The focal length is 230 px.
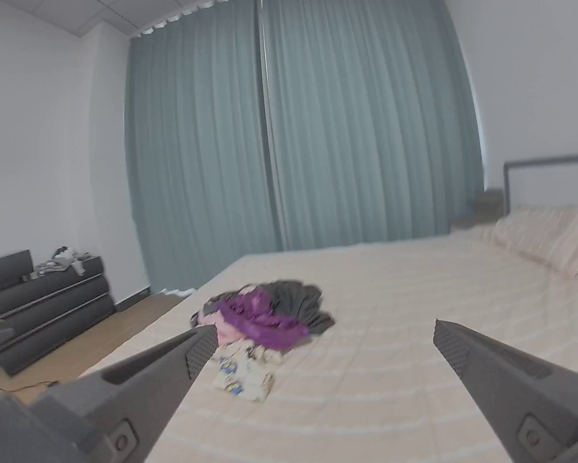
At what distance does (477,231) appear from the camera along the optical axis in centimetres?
114.6

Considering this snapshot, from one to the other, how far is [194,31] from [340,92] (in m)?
1.613

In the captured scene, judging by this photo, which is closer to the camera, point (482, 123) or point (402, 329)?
point (402, 329)

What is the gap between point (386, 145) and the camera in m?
1.573

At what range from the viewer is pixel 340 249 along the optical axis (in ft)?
4.891

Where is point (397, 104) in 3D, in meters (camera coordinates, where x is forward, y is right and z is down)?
(1.486, 0.820, -0.973)

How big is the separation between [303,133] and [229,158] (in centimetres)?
64.8

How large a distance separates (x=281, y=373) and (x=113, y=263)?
7.191ft

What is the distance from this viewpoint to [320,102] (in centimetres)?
161.3

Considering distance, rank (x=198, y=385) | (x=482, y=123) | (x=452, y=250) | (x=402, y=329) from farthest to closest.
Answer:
(x=482, y=123) → (x=452, y=250) → (x=402, y=329) → (x=198, y=385)

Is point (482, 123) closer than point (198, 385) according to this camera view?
No

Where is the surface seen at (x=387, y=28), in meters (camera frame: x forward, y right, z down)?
(1.360, 0.769, -1.666)

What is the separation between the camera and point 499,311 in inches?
18.69

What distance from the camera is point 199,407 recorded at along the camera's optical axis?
16.30 inches

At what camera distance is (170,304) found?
2.062 meters

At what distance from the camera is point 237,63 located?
168.8 centimetres

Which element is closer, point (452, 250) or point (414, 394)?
point (414, 394)

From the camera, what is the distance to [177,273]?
7.358ft

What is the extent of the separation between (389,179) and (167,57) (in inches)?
95.79

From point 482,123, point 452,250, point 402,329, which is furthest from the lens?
point 482,123

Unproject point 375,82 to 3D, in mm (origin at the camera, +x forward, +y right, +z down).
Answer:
(1487, 648, -1155)

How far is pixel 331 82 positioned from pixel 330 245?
1.292 metres

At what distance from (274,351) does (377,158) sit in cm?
152.8
